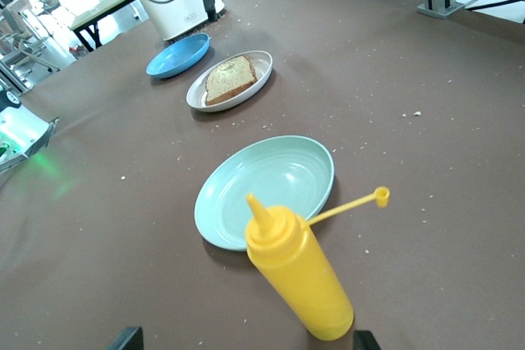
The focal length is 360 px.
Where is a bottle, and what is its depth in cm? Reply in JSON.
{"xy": [284, 248], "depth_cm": 23.1}
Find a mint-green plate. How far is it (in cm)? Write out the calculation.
Location: (287, 169)
Opposite edges: (195, 223), (331, 156)
Apparent size = √((331 − 195)² + (223 − 156)²) = 152 px
True size ≈ 19.9 cm
Depth = focal length × true size ÷ apparent size = 360 × 19.9 ÷ 152 = 47.1 cm
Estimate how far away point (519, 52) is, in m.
0.491
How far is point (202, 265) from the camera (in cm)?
45.7
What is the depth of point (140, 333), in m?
0.152
